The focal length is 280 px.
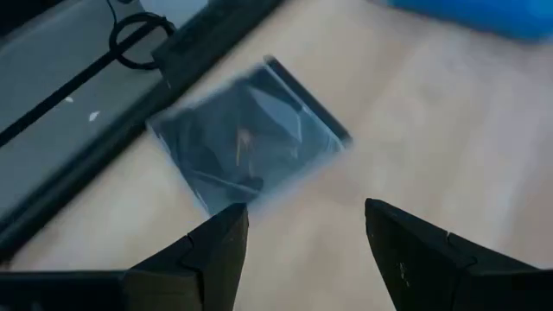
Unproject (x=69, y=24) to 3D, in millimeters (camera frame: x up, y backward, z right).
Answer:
(730, -1511, -1144)

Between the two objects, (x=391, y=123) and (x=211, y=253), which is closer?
(x=211, y=253)

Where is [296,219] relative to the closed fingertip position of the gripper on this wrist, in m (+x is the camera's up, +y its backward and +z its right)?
(-0.029, -0.110, 0.004)

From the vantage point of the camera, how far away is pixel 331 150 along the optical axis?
245 mm

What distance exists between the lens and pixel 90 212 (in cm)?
21.8

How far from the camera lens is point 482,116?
0.866ft

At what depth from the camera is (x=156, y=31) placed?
55.67 inches

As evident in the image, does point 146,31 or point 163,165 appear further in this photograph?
point 146,31

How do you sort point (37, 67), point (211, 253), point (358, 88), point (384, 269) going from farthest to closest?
point (37, 67) → point (358, 88) → point (384, 269) → point (211, 253)

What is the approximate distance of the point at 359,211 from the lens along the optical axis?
224 mm

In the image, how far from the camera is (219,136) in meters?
0.247

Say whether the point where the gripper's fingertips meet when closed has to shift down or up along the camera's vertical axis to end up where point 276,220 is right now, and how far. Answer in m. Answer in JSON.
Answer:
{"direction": "down", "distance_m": 0.030}

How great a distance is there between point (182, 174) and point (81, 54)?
1.600 meters

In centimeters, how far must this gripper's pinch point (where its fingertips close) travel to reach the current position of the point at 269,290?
11.4

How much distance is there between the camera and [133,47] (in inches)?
53.68

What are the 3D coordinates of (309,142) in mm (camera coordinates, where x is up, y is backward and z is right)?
(13, -245, 27)

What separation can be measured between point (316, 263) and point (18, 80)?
178.5 cm

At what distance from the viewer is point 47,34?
148.3 centimetres

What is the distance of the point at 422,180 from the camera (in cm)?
23.5

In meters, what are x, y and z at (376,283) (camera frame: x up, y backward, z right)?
(-0.090, -0.199, 0.070)

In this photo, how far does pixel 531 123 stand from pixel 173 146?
33.1cm

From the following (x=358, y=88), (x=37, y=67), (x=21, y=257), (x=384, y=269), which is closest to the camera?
(x=384, y=269)

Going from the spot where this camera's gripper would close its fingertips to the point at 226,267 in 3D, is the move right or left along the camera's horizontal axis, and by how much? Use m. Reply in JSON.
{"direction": "left", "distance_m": 0.024}

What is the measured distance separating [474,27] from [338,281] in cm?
31.9

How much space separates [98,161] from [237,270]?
0.661 feet

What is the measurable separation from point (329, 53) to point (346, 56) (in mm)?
18

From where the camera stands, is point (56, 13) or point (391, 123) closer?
point (391, 123)
